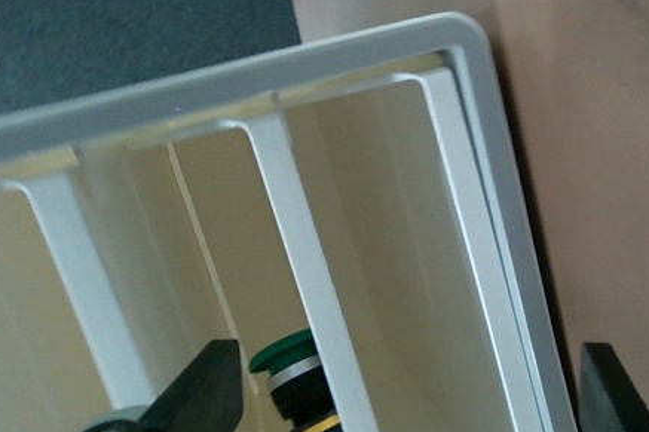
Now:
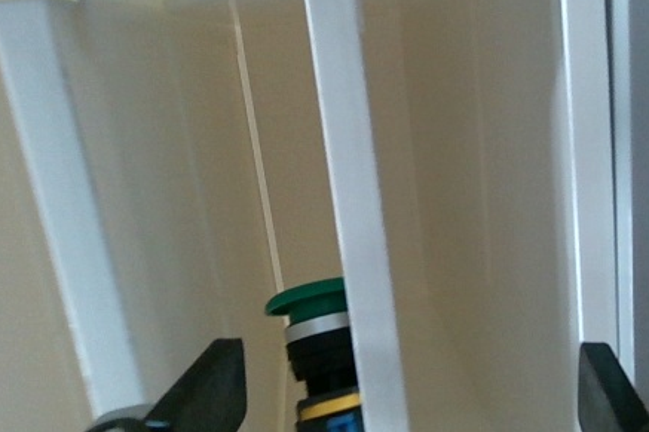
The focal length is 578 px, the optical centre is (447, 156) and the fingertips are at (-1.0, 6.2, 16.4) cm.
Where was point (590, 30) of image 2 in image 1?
[452, 117]
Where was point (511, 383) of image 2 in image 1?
[463, 395]
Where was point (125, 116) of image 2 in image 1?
[119, 239]
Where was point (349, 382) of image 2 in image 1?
[327, 408]
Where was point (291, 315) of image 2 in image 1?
[270, 368]
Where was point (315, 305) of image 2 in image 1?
[289, 355]
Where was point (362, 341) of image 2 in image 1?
[332, 372]
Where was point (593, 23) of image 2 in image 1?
[453, 112]
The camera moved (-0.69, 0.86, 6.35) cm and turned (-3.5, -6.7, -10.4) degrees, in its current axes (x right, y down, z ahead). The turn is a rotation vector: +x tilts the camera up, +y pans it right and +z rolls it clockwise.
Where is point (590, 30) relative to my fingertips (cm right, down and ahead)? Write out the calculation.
Same point in image 1: (452, 117)
Lens distortion: small
Without the rotation = (452, 117) rotated by (3.5, 6.7, 10.4) degrees = (530, 89)
Parallax in x = 530 - 590 = -60 px
Pixels from centre = 530 - 447 = 83 px
Depth = (focal length × move right - pixels from centre × move ahead) / parallax = (578 × (-0.69) - 83 × 6.35) / (-60) = (-398.82 - 527.05) / (-60) = -925.87 / (-60) = 15.4 cm
Right of the camera = (x - centre x) × depth / focal length = (590 - 447) × 15.4 / 578 = 3.8 cm
Down from the camera = (y - centre y) × depth / focal length = (30 - 156) × 15.4 / 578 = -3.4 cm
Offset = (right, down, depth) - fingertips = (3.8, -3.4, 15.4) - (-1.0, 6.2, 16.4) = (4.8, -9.6, -1.0) cm
Would the fingertips close on that exact spot? no
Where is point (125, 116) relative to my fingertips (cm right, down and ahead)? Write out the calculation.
Same point in image 1: (119, 239)
Lens distortion: small
Without the rotation = (119, 239) rotated by (3.5, 6.7, 10.4) degrees = (198, 149)
Parallax in x = 198 - 125 = 73 px
Pixels from centre = 198 - 447 = -249 px
Depth = (focal length × move right - pixels from centre × move ahead) / parallax = (578 × (-0.69) - (-249) × 6.35) / 73 = (-398.82 - (-1581.15)) / 73 = 1182.33 / 73 = 16.2 cm
Right of the camera = (x - centre x) × depth / focal length = (125 - 447) × 16.2 / 578 = -9.0 cm
Down from the camera = (y - centre y) × depth / focal length = (116 - 156) × 16.2 / 578 = -1.1 cm
Offset = (right, down, depth) - fingertips = (-9.0, -1.1, 16.2) - (-1.0, 6.2, 16.4) = (-8.0, -7.3, -0.2) cm
Would the fingertips close on that exact spot? no
